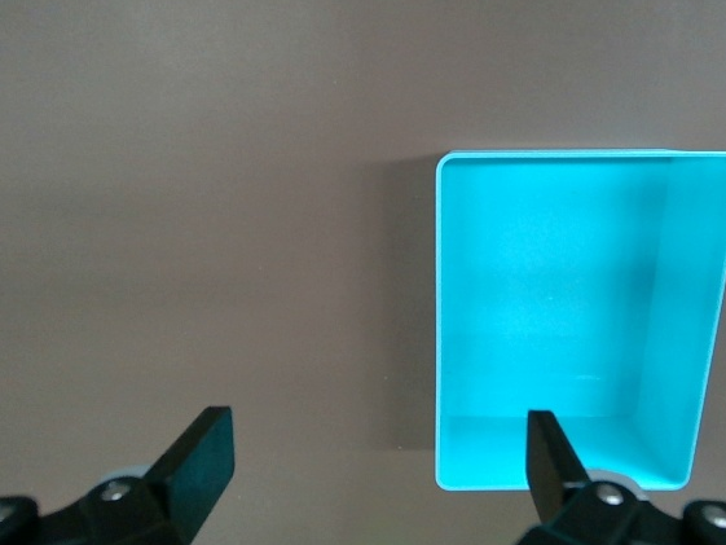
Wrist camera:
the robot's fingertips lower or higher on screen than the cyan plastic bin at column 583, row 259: lower
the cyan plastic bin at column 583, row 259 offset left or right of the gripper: right 0.185 metres
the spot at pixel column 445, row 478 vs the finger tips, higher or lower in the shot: lower
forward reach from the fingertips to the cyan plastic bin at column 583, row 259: 0.354 metres
